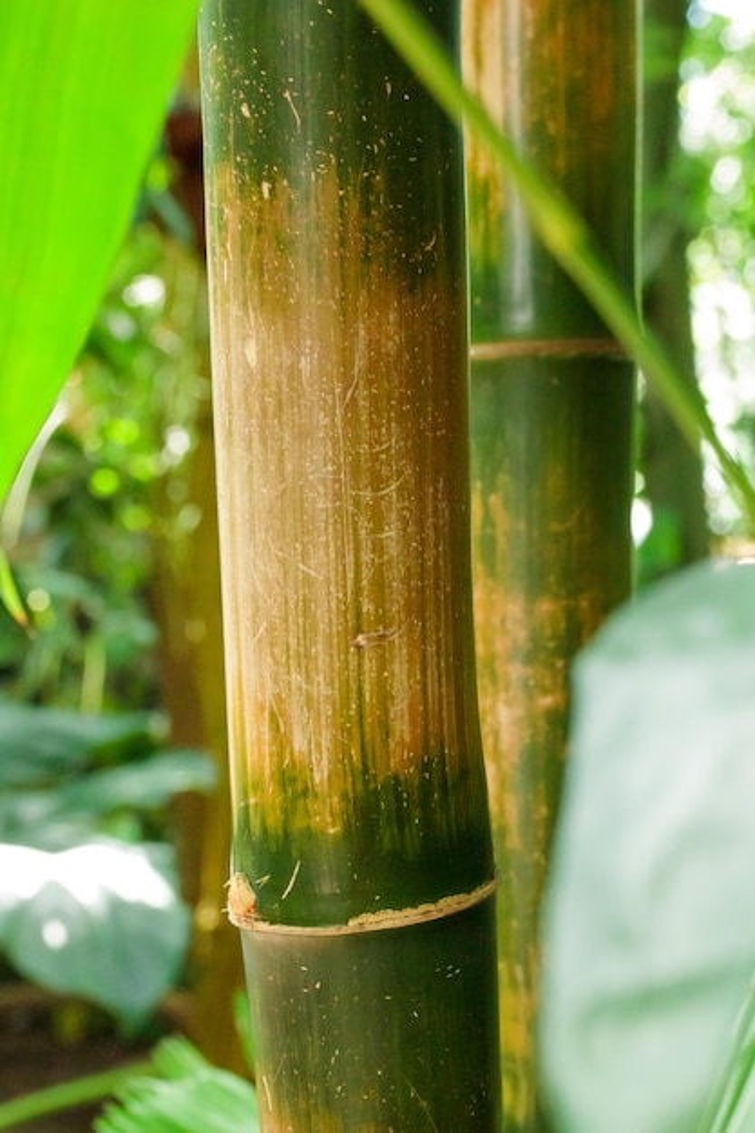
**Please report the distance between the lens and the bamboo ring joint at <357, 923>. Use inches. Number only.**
28.7

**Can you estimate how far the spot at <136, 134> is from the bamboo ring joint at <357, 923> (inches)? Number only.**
13.2

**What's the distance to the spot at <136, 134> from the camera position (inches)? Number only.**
20.8

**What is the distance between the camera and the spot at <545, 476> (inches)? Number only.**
36.8

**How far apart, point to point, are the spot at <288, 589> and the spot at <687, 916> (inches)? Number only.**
11.0

